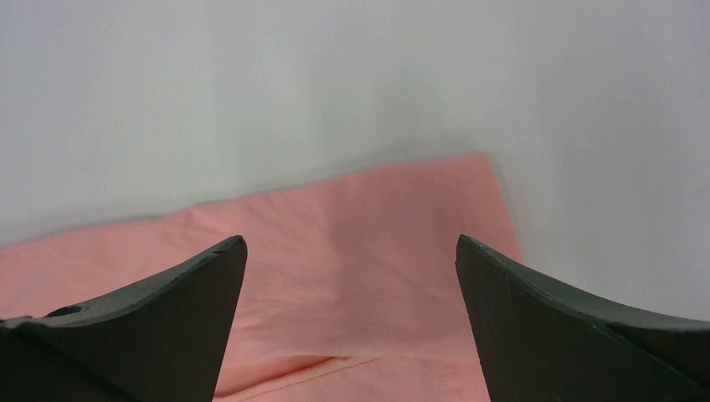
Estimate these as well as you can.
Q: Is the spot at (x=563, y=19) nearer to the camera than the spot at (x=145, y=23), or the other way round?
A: the spot at (x=563, y=19)
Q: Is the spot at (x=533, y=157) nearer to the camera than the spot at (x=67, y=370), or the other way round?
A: the spot at (x=67, y=370)
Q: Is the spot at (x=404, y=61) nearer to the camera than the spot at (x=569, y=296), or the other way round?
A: the spot at (x=569, y=296)
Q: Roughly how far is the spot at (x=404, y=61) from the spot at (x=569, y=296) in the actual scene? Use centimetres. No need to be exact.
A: 18 centimetres
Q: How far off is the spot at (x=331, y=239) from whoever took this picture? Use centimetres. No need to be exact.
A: 22 centimetres
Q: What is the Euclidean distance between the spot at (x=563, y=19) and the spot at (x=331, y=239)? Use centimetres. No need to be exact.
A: 19 centimetres
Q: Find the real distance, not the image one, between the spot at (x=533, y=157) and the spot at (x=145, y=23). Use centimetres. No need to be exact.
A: 29 centimetres
